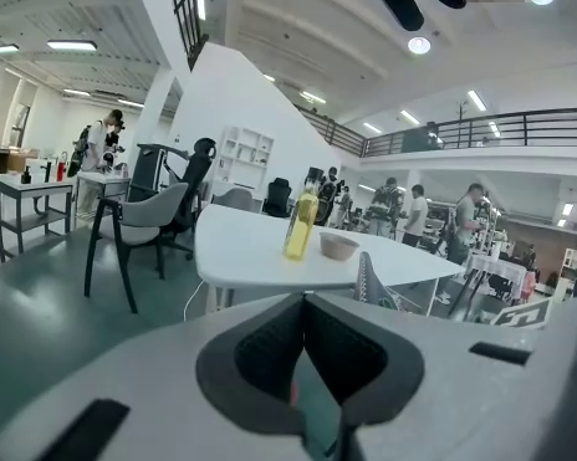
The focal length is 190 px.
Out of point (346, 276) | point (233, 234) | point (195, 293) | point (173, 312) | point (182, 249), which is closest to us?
point (346, 276)

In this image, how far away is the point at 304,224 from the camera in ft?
1.253

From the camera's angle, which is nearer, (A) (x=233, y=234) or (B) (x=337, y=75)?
(A) (x=233, y=234)

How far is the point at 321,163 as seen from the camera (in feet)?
13.808

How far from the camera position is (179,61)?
205.4 cm

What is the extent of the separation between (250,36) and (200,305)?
742.7 cm

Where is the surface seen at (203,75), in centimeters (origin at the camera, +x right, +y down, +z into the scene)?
(-174.2, -298.1, 276.8)

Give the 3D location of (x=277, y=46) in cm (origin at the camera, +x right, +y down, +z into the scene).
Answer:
(-44.9, -608.6, 449.3)

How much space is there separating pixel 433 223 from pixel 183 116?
5.714 metres

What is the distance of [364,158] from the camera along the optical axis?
562.0cm

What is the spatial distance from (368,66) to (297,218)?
6.931 m

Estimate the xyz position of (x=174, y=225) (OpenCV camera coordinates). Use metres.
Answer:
(-0.942, -0.020, 1.440)

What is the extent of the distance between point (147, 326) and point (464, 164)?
5.036m

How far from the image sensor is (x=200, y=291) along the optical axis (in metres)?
1.315

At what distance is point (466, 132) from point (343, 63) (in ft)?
14.773

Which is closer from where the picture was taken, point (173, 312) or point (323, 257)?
point (323, 257)

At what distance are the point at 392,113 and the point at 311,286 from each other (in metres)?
7.513

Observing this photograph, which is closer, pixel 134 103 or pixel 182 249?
pixel 182 249

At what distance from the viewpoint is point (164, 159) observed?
2081 millimetres

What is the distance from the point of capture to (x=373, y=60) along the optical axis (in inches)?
160.84

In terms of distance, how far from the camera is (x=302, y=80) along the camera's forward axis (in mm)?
6055

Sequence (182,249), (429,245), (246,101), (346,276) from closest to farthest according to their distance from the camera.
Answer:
(346,276) < (182,249) < (246,101) < (429,245)

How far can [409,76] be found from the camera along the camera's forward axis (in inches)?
150.23
